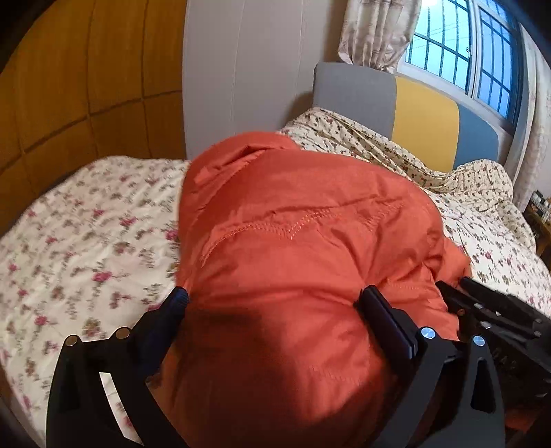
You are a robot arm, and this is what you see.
<question>The surface at (107, 335) vs the surface at (249, 337): is the first one farther from the camera?</question>
<answer>Yes</answer>
<question>The surface at (360, 302) vs the surface at (285, 336): is the first one farther from the camera?</question>
<answer>Yes</answer>
<question>The surface at (323, 222) vs the surface at (434, 190): is the first one farther from the camera?</question>
<answer>No</answer>
<question>What distance is the surface at (338, 273) from the camera at? A rough figure will do.</question>
<answer>Around 107 millimeters.</answer>
<question>Any idea how far the surface at (434, 190) is from the surface at (323, 222)? A rough figure will do.</question>
<answer>I get 962 millimeters.</answer>
<question>From the surface at (285, 336), how far is the surface at (360, 302)? A rough figure will do.</question>
<answer>That's roughly 48 millimeters.</answer>
